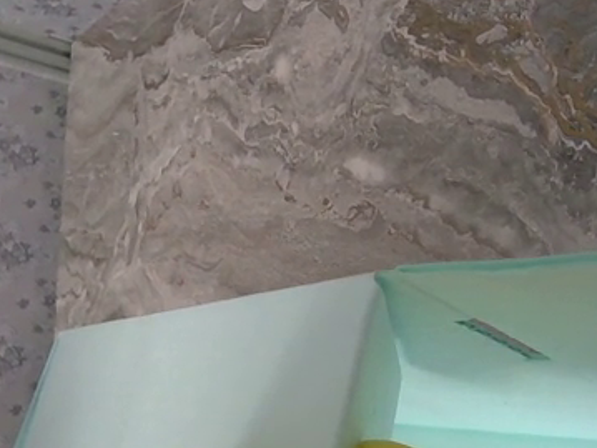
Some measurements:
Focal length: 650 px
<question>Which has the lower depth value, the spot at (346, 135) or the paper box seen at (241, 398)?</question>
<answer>the paper box seen at (241, 398)</answer>
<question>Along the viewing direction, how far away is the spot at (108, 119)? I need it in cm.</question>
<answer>63.7 cm</answer>
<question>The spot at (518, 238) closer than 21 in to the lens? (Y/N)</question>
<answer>Y</answer>
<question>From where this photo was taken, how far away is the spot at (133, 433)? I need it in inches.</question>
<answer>5.3 in</answer>
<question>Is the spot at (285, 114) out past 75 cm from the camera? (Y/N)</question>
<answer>N</answer>
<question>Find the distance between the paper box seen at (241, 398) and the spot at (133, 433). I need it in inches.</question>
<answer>1.7 in</answer>
